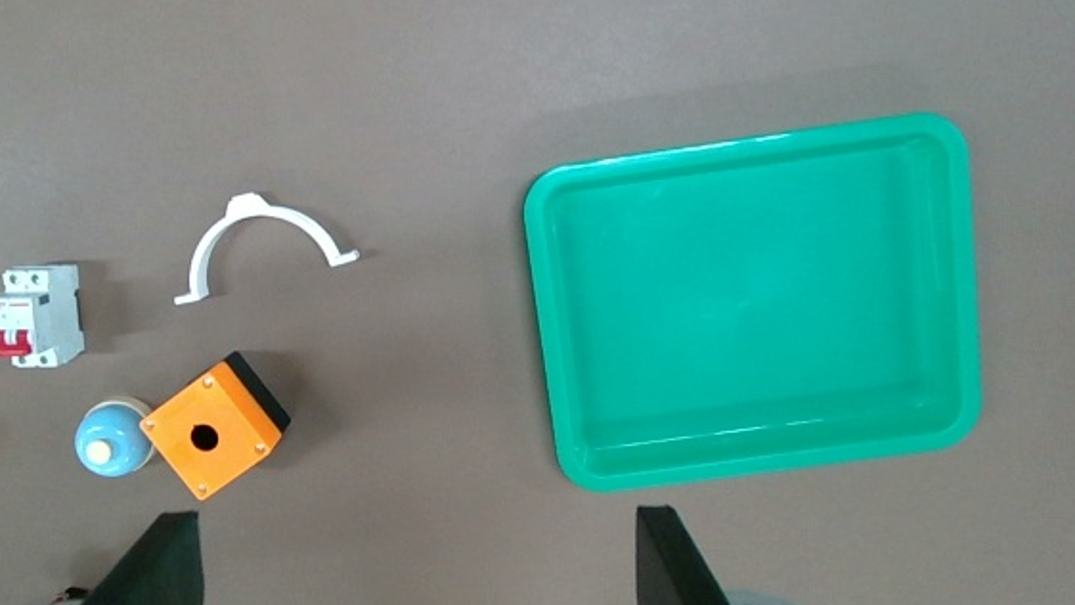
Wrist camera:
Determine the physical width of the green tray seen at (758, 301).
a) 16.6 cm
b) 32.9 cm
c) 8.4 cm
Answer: b
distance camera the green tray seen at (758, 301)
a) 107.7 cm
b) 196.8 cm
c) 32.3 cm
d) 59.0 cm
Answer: d
